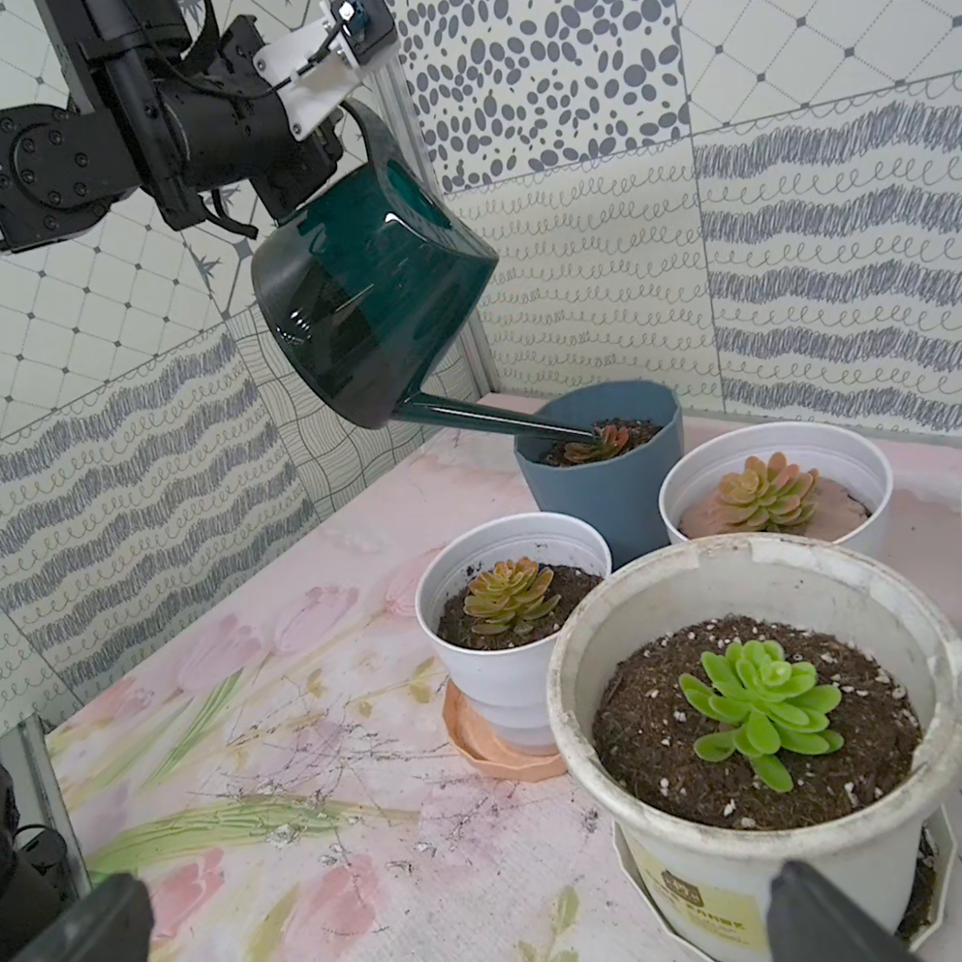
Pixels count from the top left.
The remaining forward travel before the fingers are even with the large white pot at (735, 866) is 3.8 inches.
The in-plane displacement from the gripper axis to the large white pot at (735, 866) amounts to 4.0 inches to the right and 4.6 inches down.
